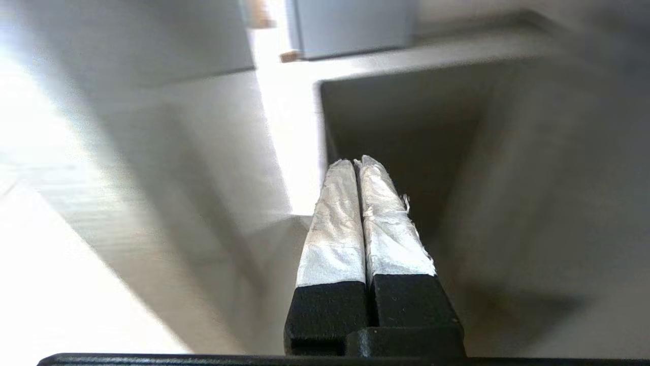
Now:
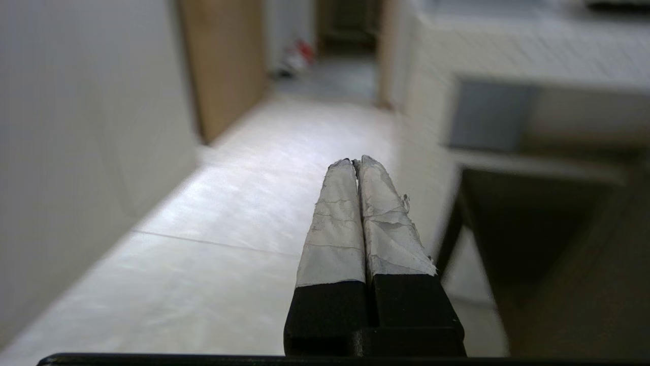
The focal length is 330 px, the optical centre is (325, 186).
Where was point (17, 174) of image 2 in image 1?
out of view
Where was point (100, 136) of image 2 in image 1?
out of view
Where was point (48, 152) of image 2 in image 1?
out of view
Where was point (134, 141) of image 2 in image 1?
out of view
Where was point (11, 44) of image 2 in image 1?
out of view
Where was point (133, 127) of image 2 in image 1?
out of view
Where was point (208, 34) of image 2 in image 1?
out of view
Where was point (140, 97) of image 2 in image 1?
out of view
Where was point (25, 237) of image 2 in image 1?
out of view
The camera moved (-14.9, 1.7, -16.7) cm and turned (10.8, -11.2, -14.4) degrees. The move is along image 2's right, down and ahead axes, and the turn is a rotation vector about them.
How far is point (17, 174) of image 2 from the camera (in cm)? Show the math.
Match in image 1: out of view, so can't triangulate
Depth ≈ 91.3 cm
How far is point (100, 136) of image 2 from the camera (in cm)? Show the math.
Match in image 1: out of view, so can't triangulate
Depth ≈ 117.0 cm
